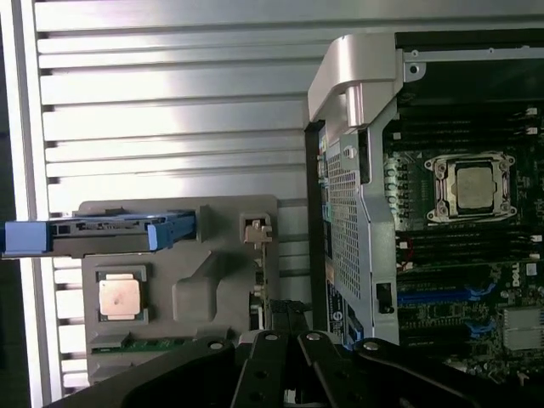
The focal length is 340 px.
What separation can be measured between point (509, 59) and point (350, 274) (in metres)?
0.183

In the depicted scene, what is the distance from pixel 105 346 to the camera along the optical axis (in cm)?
34.6

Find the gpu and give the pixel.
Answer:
(257,293)

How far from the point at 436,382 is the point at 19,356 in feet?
5.274

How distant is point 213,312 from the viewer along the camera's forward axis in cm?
23.8

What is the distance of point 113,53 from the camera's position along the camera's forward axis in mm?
370

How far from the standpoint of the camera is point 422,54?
21.1 centimetres

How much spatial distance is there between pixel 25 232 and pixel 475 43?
31.3 cm

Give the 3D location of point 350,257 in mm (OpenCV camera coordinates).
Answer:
(62, 39, 262)

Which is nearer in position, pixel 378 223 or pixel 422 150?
pixel 378 223

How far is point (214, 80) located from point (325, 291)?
26.5 cm

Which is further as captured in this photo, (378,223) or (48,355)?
(48,355)

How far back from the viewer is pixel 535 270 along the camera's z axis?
1.216ft

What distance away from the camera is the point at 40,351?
37.4cm

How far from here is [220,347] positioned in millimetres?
99

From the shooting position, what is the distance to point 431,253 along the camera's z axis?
36.3cm

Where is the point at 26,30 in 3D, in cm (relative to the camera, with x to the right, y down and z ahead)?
(-27.1, -19.7, 36.7)

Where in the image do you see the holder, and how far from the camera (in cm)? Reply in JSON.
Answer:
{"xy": [205, 281], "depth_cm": 23.6}

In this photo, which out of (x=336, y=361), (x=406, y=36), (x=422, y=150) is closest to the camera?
(x=336, y=361)
